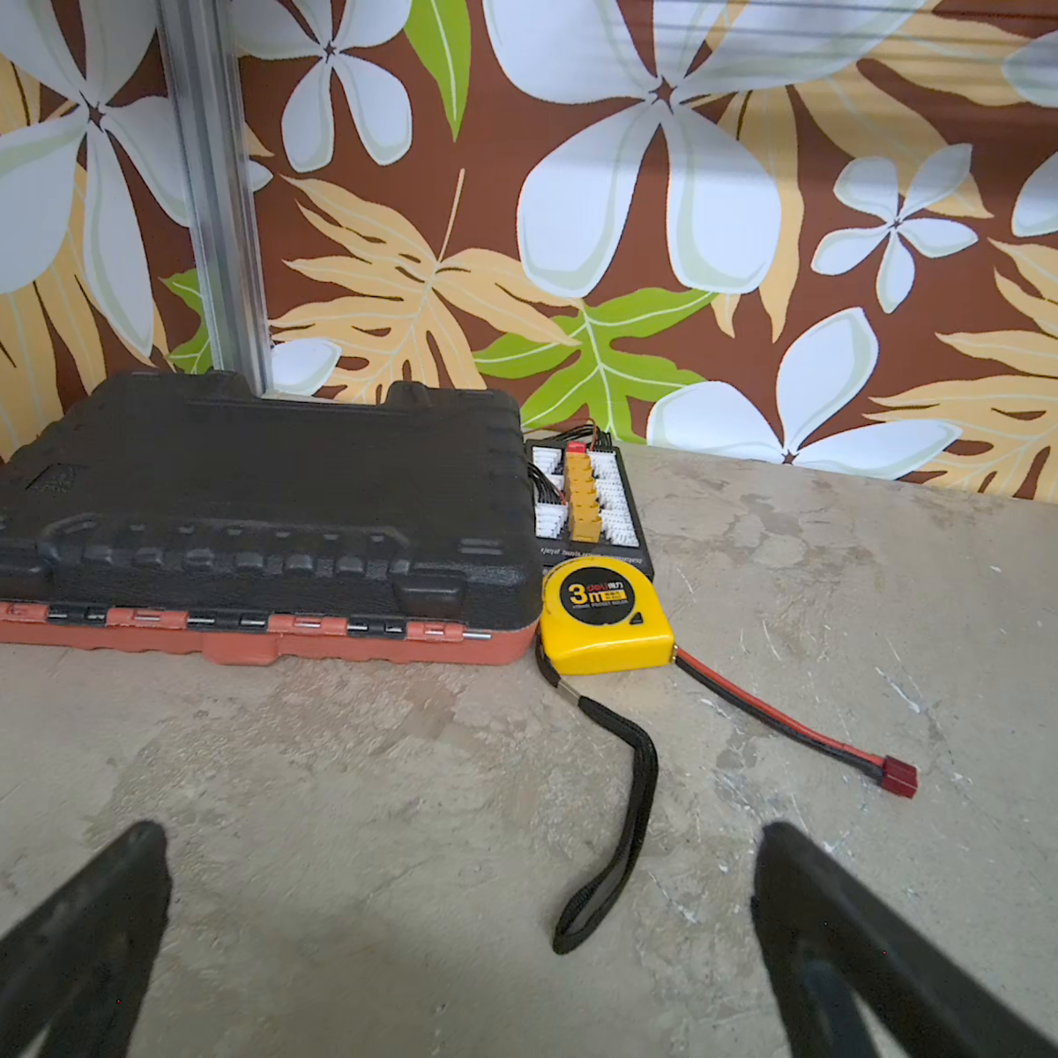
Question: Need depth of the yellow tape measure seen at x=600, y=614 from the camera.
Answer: 0.274 m

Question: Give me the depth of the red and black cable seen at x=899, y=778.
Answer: 0.235 m

